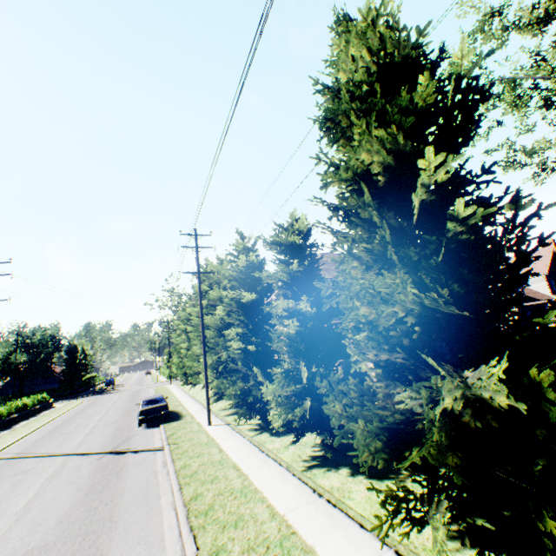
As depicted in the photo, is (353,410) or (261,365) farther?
(261,365)

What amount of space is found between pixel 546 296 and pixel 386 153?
47.5m

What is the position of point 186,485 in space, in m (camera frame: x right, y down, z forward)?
(-2.86, 6.46, 8.66)

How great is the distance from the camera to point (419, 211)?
5.63 m

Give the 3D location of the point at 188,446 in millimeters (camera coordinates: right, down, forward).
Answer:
(-3989, 7530, 12453)

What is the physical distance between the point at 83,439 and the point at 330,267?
2206 cm

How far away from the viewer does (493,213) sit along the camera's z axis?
5.42 meters

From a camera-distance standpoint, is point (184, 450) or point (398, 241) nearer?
point (398, 241)

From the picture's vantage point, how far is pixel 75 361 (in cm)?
5425

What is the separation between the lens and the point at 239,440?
12219 mm

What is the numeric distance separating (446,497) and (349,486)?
11.1 ft

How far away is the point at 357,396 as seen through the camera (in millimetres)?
5781

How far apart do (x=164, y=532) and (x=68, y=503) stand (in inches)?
181

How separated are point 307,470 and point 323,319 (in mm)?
4852

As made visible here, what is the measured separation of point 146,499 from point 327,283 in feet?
27.7

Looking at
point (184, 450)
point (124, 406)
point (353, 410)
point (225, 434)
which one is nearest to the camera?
point (353, 410)

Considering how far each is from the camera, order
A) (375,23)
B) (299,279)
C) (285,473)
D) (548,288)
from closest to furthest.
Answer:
(375,23) < (285,473) < (299,279) < (548,288)

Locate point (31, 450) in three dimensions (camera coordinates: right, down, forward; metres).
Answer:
(-14.19, 9.93, 16.02)

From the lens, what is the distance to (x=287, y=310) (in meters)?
9.81

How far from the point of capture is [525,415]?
143 inches

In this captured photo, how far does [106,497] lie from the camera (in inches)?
348

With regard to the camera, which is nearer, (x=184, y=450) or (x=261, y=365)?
(x=184, y=450)

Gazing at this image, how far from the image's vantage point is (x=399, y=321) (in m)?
5.65
